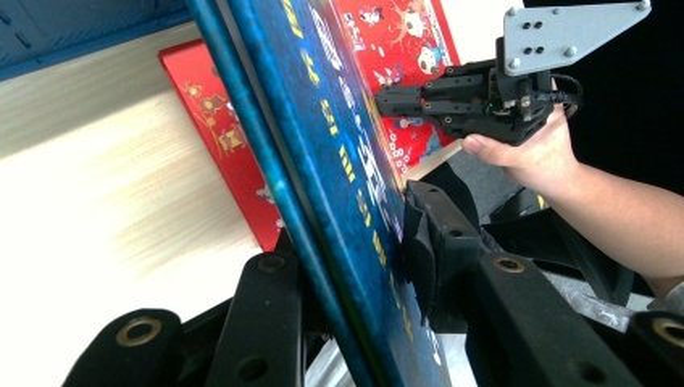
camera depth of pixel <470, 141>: 11.4in
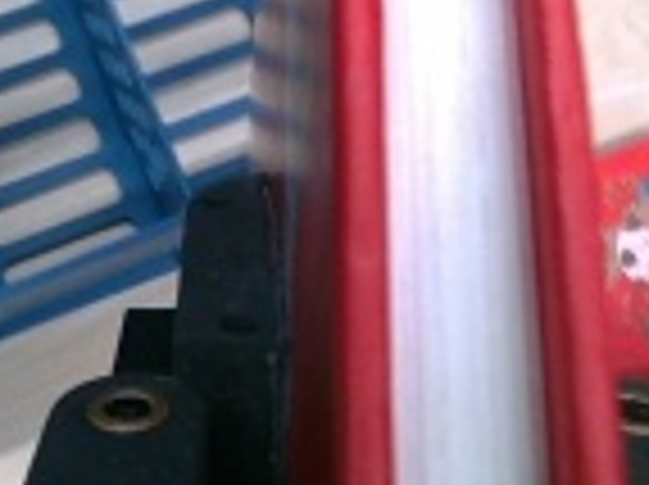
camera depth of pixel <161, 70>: 16.8in
